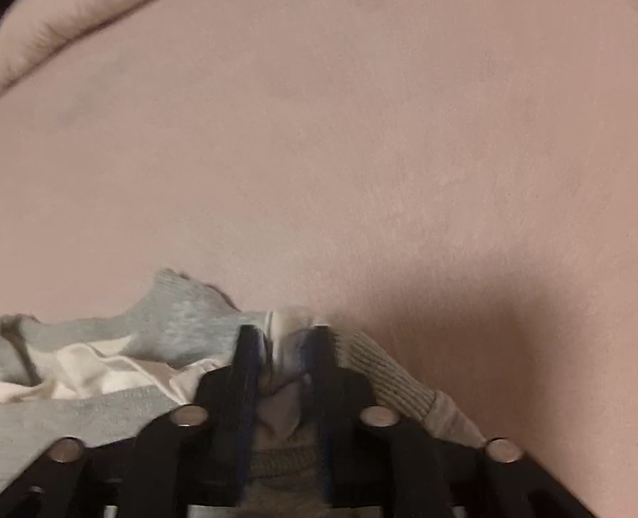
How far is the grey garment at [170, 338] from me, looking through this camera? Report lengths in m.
0.177 m

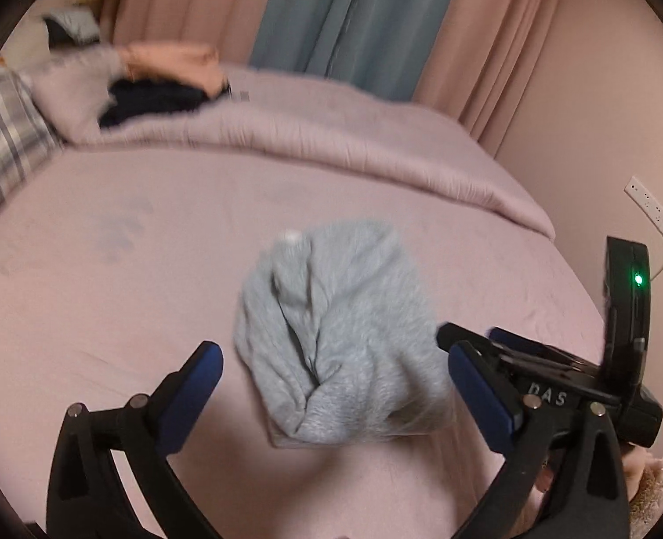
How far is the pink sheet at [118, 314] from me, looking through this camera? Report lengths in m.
0.220 m

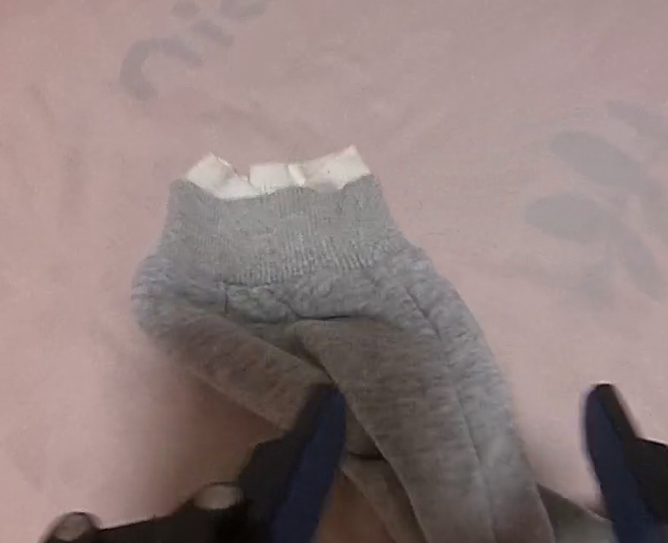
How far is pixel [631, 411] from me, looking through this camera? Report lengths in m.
0.177 m

